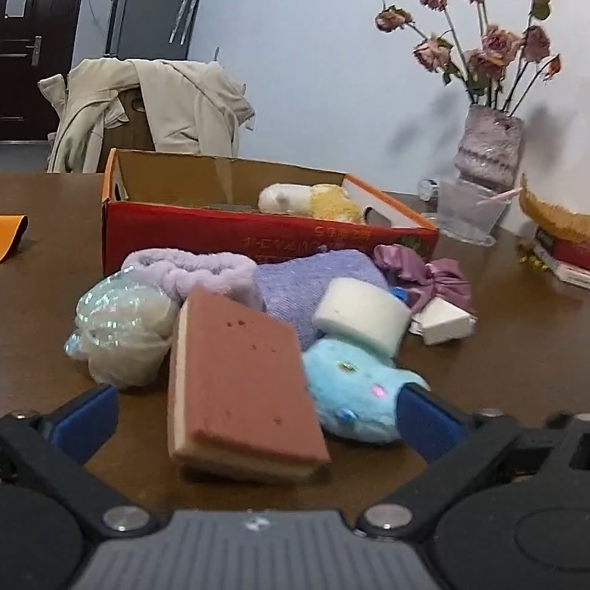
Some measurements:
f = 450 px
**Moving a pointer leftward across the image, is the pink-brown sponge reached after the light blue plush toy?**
Yes

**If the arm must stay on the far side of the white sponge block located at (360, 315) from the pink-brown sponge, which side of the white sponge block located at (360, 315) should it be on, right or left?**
Right

